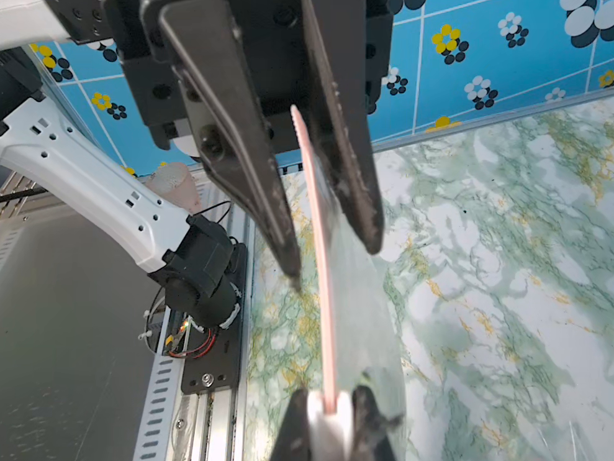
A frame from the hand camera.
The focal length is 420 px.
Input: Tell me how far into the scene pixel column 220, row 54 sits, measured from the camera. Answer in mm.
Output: Estimated at 115 mm.
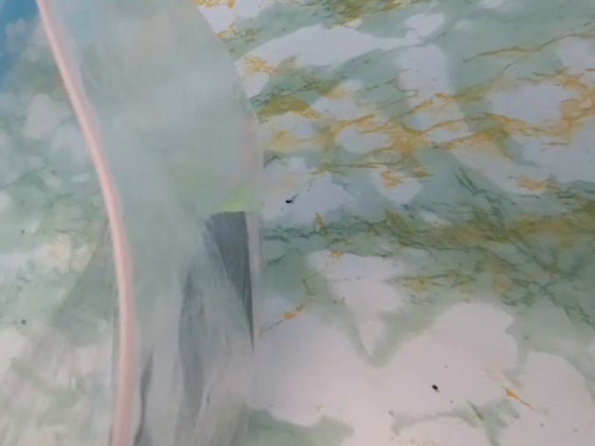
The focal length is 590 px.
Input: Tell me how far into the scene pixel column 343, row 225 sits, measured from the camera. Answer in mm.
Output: Estimated at 350 mm.
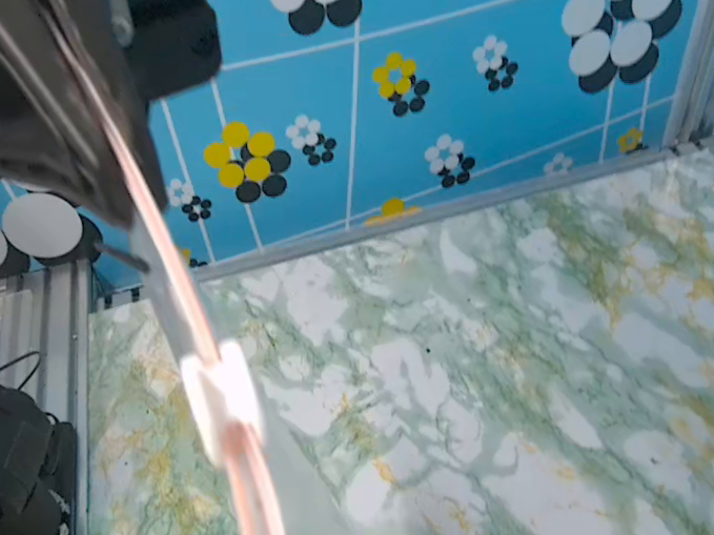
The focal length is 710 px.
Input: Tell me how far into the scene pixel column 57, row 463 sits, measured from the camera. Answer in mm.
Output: Estimated at 557 mm.
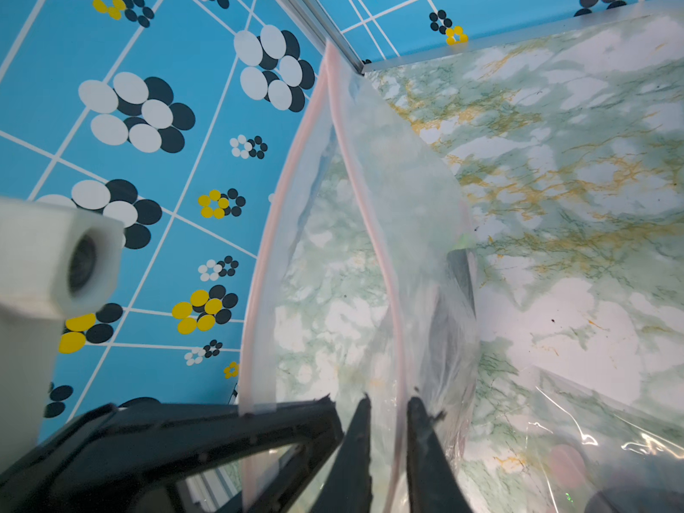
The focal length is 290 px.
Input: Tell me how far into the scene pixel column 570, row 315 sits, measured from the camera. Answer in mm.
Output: Estimated at 240 mm.
